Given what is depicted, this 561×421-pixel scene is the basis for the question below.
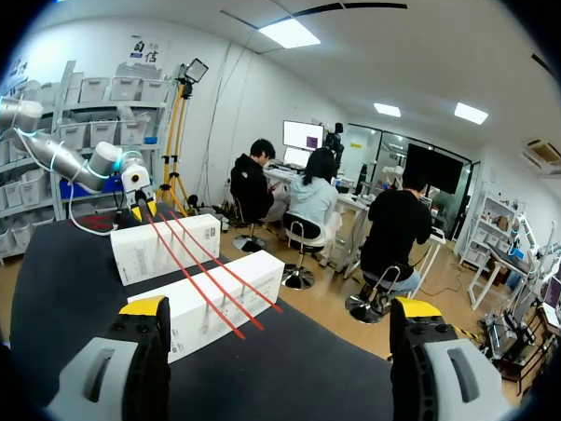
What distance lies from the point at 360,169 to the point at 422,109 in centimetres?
277.9

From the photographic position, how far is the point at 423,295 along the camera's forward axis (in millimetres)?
1658

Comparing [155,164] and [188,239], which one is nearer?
[188,239]

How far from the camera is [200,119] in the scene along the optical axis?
2.314 metres

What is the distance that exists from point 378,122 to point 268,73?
12.131ft

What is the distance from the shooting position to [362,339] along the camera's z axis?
1.109 meters

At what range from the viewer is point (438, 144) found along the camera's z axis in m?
3.963

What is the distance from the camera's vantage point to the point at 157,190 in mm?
1702

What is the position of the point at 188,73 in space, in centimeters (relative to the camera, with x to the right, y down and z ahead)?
(-82.9, -125.3, 131.6)

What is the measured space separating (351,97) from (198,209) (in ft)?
13.384

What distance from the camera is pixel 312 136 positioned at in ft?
7.731

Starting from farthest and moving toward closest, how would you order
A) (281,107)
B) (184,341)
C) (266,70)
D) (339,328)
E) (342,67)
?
(281,107) > (266,70) > (342,67) > (339,328) > (184,341)

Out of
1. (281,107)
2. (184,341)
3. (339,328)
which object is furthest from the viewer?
(281,107)

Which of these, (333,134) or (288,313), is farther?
(333,134)

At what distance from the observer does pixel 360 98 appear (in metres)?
3.708

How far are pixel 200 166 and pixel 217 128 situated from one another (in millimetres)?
605

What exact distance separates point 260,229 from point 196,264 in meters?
2.160

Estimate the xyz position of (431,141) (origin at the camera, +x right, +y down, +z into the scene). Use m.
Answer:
(4.258, -1.993, 4.068)

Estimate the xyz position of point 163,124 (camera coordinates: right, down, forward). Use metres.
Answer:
(-1.283, -0.957, 1.735)

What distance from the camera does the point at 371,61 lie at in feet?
6.497

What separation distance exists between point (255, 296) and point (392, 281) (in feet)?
3.813

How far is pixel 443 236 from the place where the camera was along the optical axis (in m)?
1.299

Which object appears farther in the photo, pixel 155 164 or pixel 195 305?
pixel 155 164
